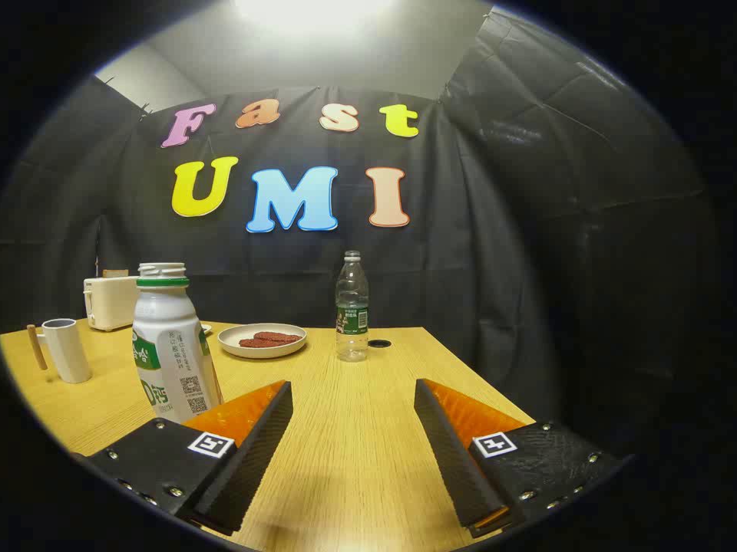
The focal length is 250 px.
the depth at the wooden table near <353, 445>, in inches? 7.3
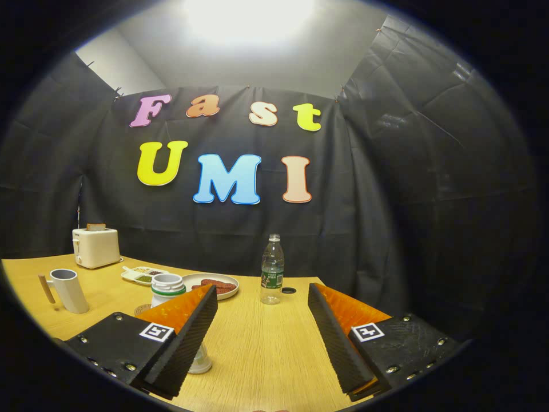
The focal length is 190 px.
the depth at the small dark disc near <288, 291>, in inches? 21.8
